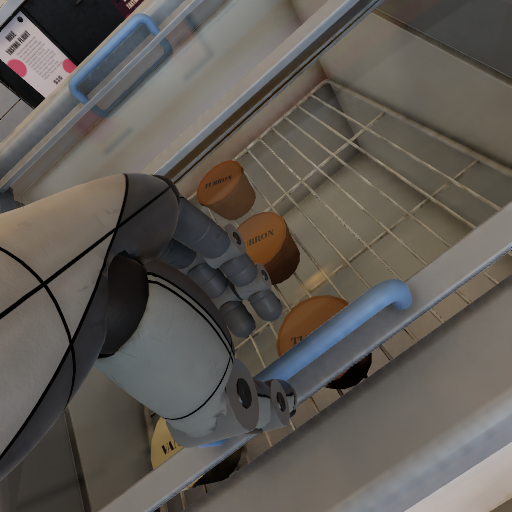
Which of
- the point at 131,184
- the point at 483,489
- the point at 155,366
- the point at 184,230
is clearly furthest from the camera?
the point at 483,489

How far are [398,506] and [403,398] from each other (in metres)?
0.06

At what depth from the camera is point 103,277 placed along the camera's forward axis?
0.254 ft

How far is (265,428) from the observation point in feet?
0.46

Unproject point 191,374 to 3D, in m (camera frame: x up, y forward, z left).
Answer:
(-0.030, 0.092, 0.016)

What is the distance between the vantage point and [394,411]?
20.1 centimetres

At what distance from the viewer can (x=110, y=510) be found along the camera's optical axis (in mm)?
244

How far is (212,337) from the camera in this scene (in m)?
0.10

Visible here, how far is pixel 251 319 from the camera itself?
0.20 m

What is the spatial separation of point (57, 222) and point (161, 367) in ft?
0.13

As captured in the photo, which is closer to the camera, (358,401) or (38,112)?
(358,401)

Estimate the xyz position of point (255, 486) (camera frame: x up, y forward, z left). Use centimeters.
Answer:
(-13.9, 22.1, 0.0)

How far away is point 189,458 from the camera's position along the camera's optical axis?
0.23 m

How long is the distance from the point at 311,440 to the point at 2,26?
199.1cm

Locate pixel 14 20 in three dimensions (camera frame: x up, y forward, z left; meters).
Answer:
(0.975, 1.512, 1.000)

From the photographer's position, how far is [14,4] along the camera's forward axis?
57.55 inches

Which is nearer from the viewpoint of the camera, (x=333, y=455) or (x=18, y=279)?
(x=18, y=279)

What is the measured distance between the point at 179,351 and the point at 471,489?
0.37 meters

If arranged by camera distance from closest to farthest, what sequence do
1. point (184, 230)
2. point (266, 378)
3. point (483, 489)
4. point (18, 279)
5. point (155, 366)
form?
point (18, 279)
point (155, 366)
point (184, 230)
point (266, 378)
point (483, 489)

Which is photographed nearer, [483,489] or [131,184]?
[131,184]

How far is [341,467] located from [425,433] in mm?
49

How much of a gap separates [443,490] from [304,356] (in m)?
0.18

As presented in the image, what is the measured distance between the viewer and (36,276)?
0.06 metres
